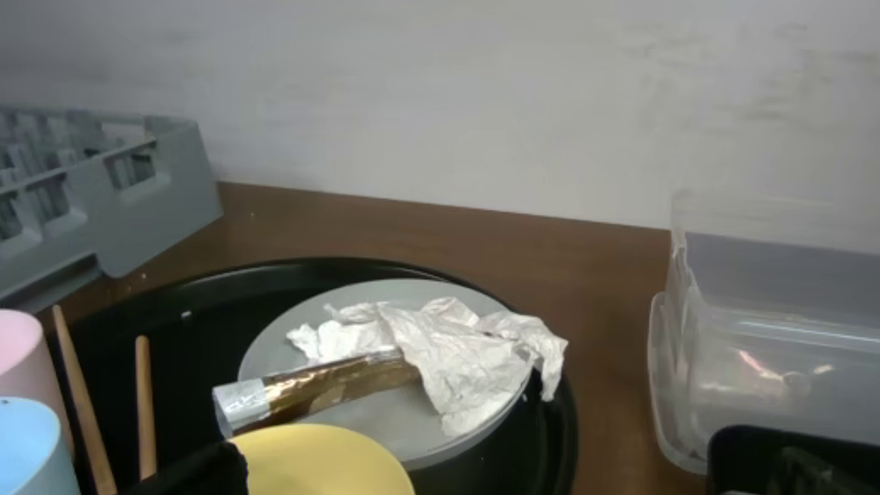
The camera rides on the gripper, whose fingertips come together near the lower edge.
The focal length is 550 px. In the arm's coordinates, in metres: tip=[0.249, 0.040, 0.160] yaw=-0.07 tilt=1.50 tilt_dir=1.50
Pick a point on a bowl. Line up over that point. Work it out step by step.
Bowl: pixel (317, 465)
Where the gripper would land: below the image
Error right in the image ~ -0.084 m
Error up in the image ~ 0.117 m
Image right, in the arm's axes = (cos(yaw), sin(yaw)) = (cos(-0.07), sin(-0.07)) = (0.998, -0.070)
Image up, in the arm's axes = (-sin(yaw), cos(yaw)) = (0.070, 0.998)
Move = error right * image right + error up * image up = -0.084 * (0.998, -0.070) + 0.117 * (0.070, 0.998) = (-0.076, 0.123) m
New position = tip + move = (0.249, 0.040) + (-0.076, 0.123) = (0.173, 0.163) m
Distance to move = sqrt((-0.076)**2 + 0.123**2) = 0.145 m
Lined up before the move (within 0.02 m)? 0.145 >= 0.02, so no
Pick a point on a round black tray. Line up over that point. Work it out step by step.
Round black tray: pixel (495, 492)
Where the gripper would land: below the image
Error right in the image ~ 0.001 m
Error up in the image ~ 0.133 m
Image right, in the arm's axes = (cos(yaw), sin(yaw)) = (cos(-0.07), sin(-0.07)) = (0.998, -0.070)
Image up, in the arm's axes = (-sin(yaw), cos(yaw)) = (0.070, 0.998)
Move = error right * image right + error up * image up = 0.001 * (0.998, -0.070) + 0.133 * (0.070, 0.998) = (0.010, 0.133) m
New position = tip + move = (0.249, 0.040) + (0.010, 0.133) = (0.259, 0.173) m
Distance to move = sqrt(0.010**2 + 0.133**2) = 0.133 m
Lined up before the move (within 0.02 m)? 0.133 >= 0.02, so no
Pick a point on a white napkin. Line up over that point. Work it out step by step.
White napkin: pixel (472, 355)
Where the gripper would land: below the image
Error right in the image ~ -0.015 m
Error up in the image ~ 0.192 m
Image right, in the arm's axes = (cos(yaw), sin(yaw)) = (cos(-0.07), sin(-0.07)) = (0.998, -0.070)
Image up, in the arm's axes = (-sin(yaw), cos(yaw)) = (0.070, 0.998)
Move = error right * image right + error up * image up = -0.015 * (0.998, -0.070) + 0.192 * (0.070, 0.998) = (-0.002, 0.193) m
New position = tip + move = (0.249, 0.040) + (-0.002, 0.193) = (0.247, 0.233) m
Distance to move = sqrt((-0.002)**2 + 0.193**2) = 0.193 m
Lined up before the move (within 0.02 m)? 0.193 >= 0.02, so no
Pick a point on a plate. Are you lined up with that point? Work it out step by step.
Plate: pixel (394, 416)
Where the gripper would land: below the image
Error right in the image ~ -0.063 m
Error up in the image ~ 0.188 m
Image right, in the arm's axes = (cos(yaw), sin(yaw)) = (cos(-0.07), sin(-0.07)) = (0.998, -0.070)
Image up, in the arm's axes = (-sin(yaw), cos(yaw)) = (0.070, 0.998)
Move = error right * image right + error up * image up = -0.063 * (0.998, -0.070) + 0.188 * (0.070, 0.998) = (-0.050, 0.192) m
New position = tip + move = (0.249, 0.040) + (-0.050, 0.192) = (0.199, 0.232) m
Distance to move = sqrt((-0.050)**2 + 0.192**2) = 0.198 m
Lined up (within 0.02 m)? 0.198 >= 0.02, so no
